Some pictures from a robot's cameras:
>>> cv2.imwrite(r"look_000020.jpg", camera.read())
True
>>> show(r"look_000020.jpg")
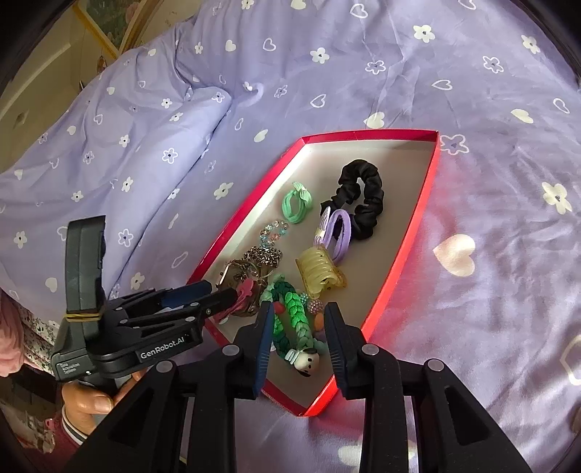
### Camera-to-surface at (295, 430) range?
110 millimeters

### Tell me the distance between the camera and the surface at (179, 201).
479 millimeters

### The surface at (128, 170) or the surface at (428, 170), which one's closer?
the surface at (428, 170)

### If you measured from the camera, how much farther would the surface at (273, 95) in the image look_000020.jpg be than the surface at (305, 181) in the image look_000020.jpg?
183 millimeters

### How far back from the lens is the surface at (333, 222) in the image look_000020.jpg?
187 millimeters

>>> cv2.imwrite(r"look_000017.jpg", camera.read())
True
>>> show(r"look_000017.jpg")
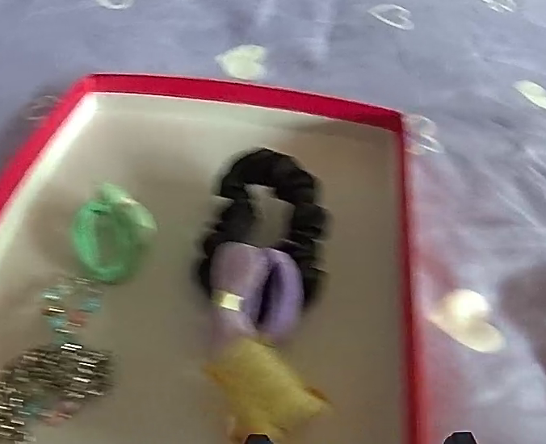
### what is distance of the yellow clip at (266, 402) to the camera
169 millimeters

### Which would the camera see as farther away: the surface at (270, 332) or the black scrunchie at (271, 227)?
the black scrunchie at (271, 227)

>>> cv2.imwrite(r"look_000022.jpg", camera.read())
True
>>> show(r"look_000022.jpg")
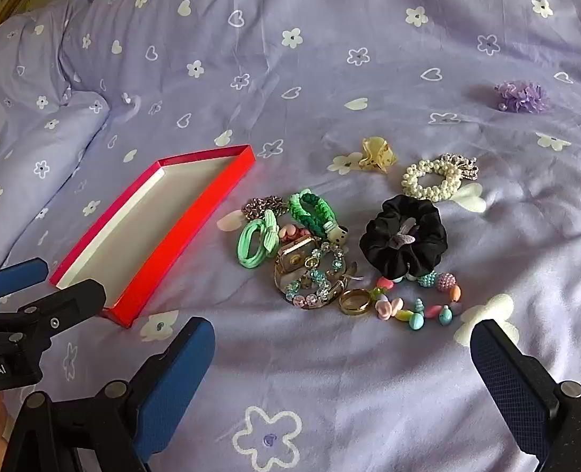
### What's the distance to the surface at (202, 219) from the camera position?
373 millimeters

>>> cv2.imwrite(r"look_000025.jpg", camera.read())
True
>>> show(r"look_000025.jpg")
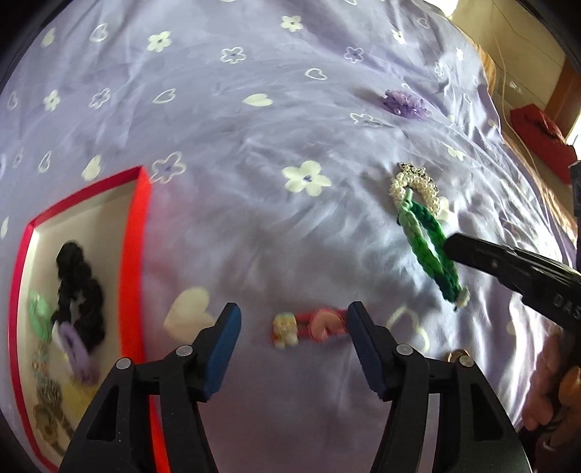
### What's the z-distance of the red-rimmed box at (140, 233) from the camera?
148 millimeters

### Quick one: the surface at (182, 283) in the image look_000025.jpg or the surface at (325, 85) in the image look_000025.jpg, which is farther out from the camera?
the surface at (325, 85) in the image look_000025.jpg

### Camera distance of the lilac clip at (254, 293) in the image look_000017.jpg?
206 millimeters

